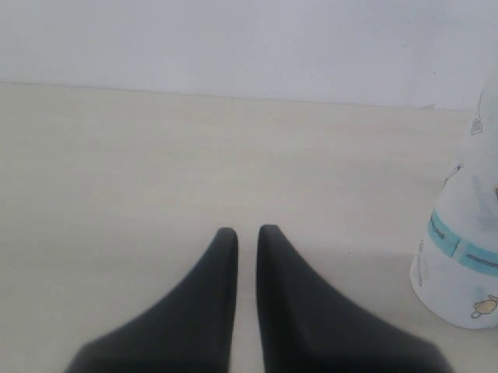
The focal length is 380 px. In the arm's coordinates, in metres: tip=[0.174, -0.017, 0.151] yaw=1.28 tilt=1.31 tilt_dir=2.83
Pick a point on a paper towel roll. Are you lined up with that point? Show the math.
Paper towel roll: at (454, 272)
Going straight down, the gripper lands: below the picture
Offset right in the picture ≈ 0.171 m
Offset up in the picture ≈ 0.119 m
Picture right, in the arm's axes = (cos(yaw), sin(yaw)) = (cos(1.28), sin(1.28)) = (0.287, 0.958)
Picture up, in the arm's axes = (-sin(yaw), cos(yaw)) = (-0.958, 0.287)
Move = offset right · picture right + offset up · picture up = 0.171 · (0.287, 0.958) + 0.119 · (-0.958, 0.287) = (-0.065, 0.198) m
Goal = tip + move = (0.174, -0.017) + (-0.065, 0.198) = (0.109, 0.181) m
Distance to move = √((-0.065)² + 0.198²) = 0.208 m
Lined up (within 0.02 m)? 0.208 ≥ 0.02, so no
